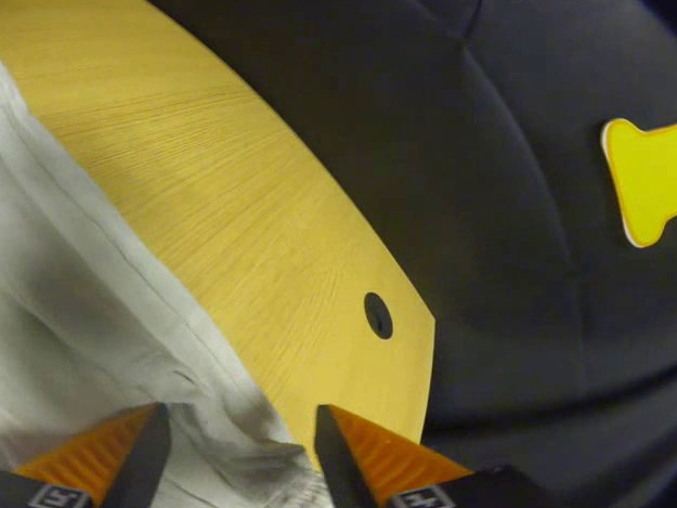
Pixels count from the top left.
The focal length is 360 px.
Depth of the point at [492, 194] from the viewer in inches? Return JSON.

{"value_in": 13.6}

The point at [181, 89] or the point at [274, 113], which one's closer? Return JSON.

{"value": "point at [181, 89]"}

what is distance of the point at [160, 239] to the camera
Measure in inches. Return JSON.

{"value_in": 6.5}

